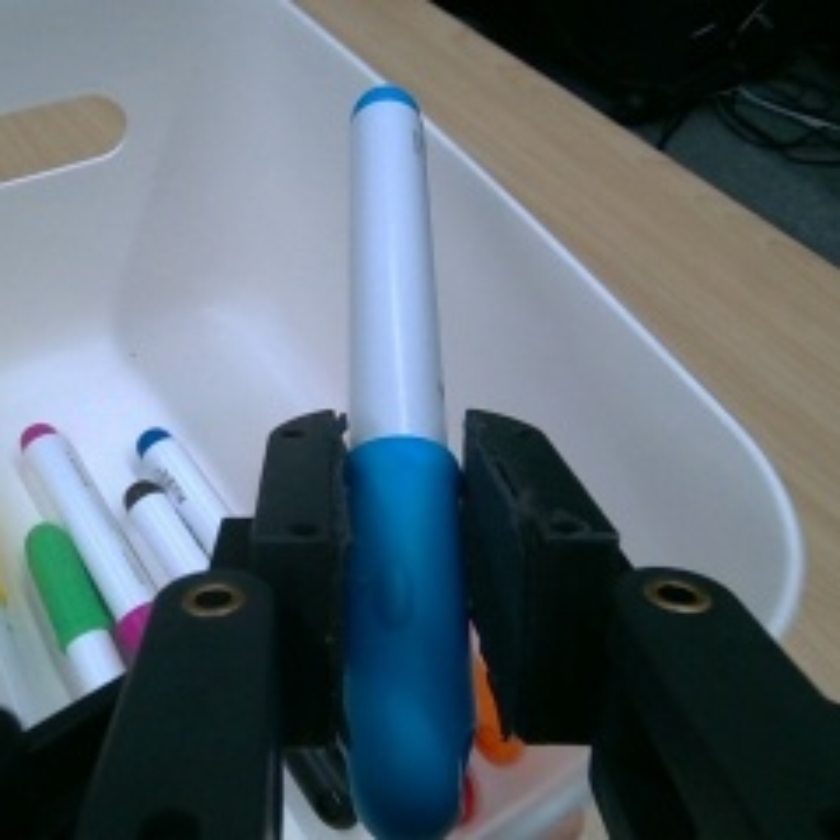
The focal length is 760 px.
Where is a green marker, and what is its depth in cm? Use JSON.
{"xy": [78, 614], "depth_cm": 24.2}
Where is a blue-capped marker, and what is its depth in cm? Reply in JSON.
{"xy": [407, 680], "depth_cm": 8.4}
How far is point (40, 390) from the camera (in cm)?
31.5
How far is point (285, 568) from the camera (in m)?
0.075
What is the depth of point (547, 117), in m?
0.473
